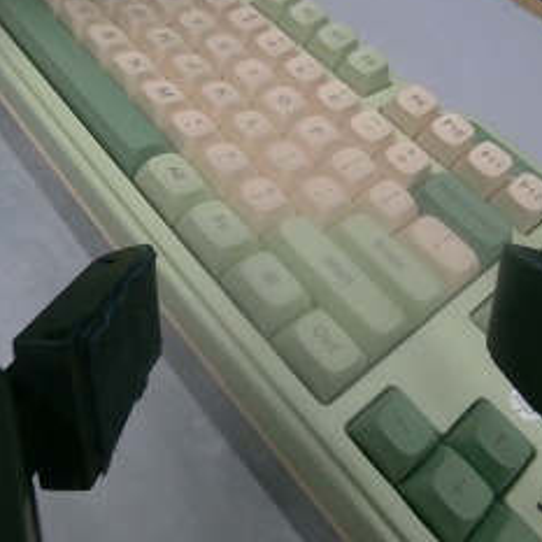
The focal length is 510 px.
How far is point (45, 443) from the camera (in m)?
0.069
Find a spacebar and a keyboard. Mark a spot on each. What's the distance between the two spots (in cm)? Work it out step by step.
Spacebar: at (131, 138), depth ≈ 16.5 cm
Keyboard: at (329, 198), depth ≈ 16.7 cm
Offset in the image plane ≈ 6.8 cm
Depth offset = 16.7 - 16.5 = 0.2 cm
Total distance = √(offset in the image plane² + depth offset²) = √(6.8² + 0.2²) = 6.8 cm
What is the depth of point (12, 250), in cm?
16.3
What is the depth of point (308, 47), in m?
0.220
